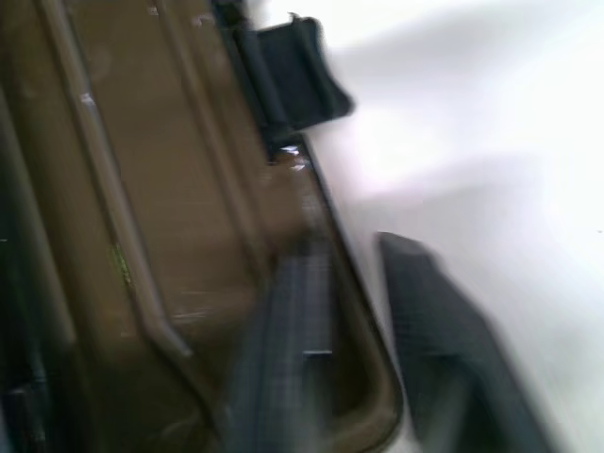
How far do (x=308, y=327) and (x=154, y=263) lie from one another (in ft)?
0.153

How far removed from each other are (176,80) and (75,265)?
0.171ft

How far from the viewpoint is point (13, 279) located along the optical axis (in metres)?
0.082

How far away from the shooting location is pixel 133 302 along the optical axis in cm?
8.7

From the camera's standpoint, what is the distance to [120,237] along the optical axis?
0.089m

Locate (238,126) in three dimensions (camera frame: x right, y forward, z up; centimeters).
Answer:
(-1.5, 9.3, 2.5)

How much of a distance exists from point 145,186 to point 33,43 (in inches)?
1.89

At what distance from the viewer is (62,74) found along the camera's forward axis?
0.309ft

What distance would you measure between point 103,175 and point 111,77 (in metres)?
0.026

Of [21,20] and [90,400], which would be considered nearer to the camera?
[90,400]

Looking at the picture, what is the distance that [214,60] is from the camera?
0.313 ft

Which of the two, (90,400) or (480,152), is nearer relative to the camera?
(90,400)

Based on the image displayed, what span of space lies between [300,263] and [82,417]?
58mm

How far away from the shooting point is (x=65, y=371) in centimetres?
8.1

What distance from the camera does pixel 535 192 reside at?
0.357 feet

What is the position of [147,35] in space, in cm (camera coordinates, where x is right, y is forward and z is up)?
(-3.9, 9.6, 5.0)

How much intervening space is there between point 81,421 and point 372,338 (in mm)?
66

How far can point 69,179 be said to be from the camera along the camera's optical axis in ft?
0.295

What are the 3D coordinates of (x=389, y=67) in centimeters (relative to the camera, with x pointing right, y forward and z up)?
(2.8, 11.2, 4.8)

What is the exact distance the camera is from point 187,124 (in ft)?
0.308
